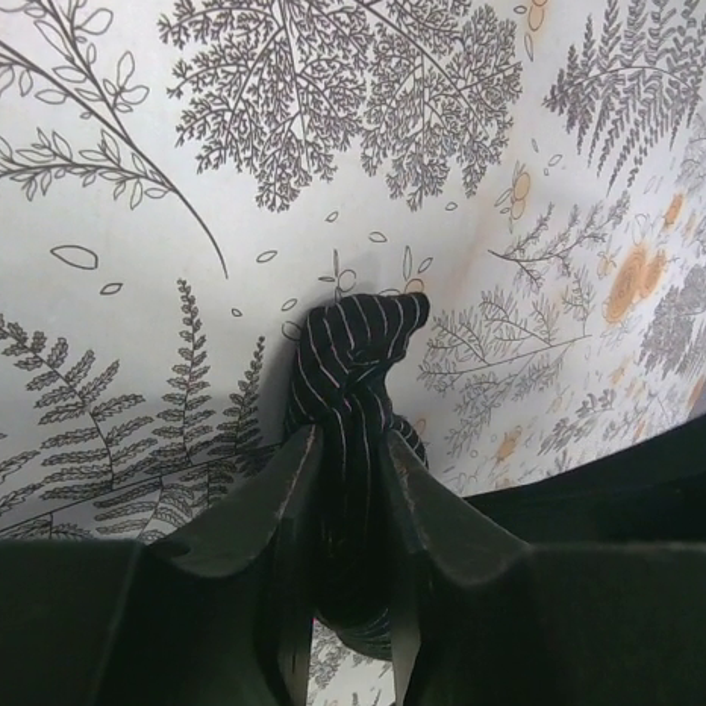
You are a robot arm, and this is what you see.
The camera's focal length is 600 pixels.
1. Is the fabric at (x=132, y=188) left or right of the robot hand?
Options: left | right
left
2. Euclidean distance, fingertips → the striped cloth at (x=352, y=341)?
Options: 0.272 m | 0.026 m | 0.056 m | 0.124 m
0.026 m
3. How far must I push the gripper forward so the fingertips line up with the fabric at (x=132, y=188)?
0.013 m
